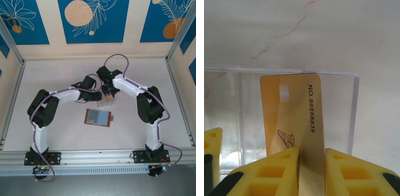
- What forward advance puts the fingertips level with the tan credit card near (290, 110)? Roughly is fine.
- Approx. 12 mm.
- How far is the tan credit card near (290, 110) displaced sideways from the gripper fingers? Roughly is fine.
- Approximately 13 mm left.
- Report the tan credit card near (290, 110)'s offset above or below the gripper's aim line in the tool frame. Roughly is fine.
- I'd say 24 mm up.
